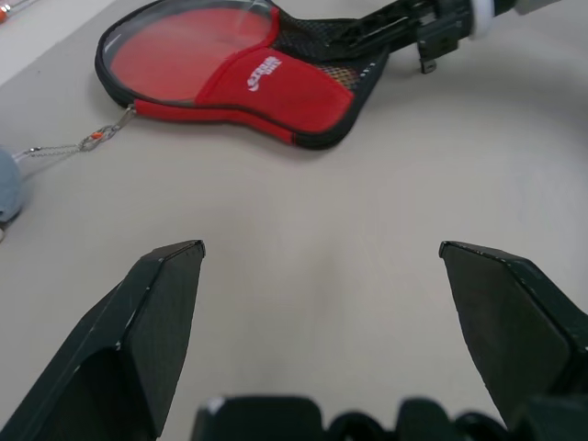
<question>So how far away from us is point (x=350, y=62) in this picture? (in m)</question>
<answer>approximately 0.299 meters</answer>
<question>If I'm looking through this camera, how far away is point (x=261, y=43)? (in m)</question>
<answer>approximately 0.323 meters</answer>
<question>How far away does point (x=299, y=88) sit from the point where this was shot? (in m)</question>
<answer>approximately 0.281 meters</answer>
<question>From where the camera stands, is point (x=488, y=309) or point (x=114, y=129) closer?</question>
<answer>point (x=488, y=309)</answer>
